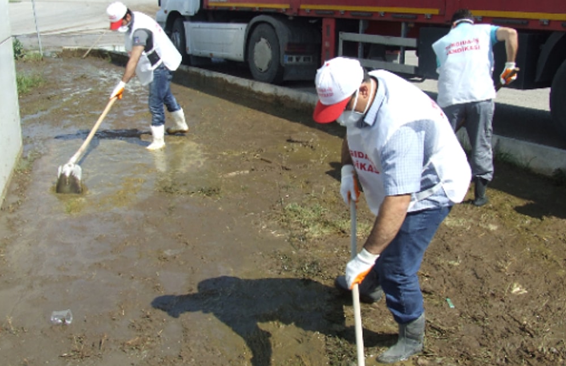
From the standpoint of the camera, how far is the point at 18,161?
6.30 metres

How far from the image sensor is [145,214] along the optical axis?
5.05 metres

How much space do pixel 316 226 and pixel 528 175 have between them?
8.77 feet

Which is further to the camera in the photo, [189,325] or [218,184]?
[218,184]

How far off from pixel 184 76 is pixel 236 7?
212cm

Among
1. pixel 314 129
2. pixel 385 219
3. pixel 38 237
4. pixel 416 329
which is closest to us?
pixel 385 219

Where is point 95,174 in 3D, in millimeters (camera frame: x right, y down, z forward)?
(-2012, -92, 6074)

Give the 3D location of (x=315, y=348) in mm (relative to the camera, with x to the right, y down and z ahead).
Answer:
(187, 962, 3291)

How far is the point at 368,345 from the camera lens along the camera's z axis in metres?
3.31

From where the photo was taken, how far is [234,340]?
3340mm

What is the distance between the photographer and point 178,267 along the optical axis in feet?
13.6

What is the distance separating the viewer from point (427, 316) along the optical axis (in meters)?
3.57

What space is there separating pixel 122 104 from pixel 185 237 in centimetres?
559

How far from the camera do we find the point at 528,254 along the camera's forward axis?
435 centimetres

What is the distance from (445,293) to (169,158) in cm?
389

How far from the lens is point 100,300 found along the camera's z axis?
371 centimetres

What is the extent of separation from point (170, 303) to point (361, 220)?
6.34 feet

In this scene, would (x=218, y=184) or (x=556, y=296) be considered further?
(x=218, y=184)

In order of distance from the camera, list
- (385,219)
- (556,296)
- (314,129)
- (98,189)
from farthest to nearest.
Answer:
1. (314,129)
2. (98,189)
3. (556,296)
4. (385,219)

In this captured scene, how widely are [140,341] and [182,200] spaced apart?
7.35ft

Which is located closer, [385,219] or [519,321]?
[385,219]

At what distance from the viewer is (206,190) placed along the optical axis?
222 inches

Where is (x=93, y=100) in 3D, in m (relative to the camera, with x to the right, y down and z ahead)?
(-3.31, -1.44, 9.90)
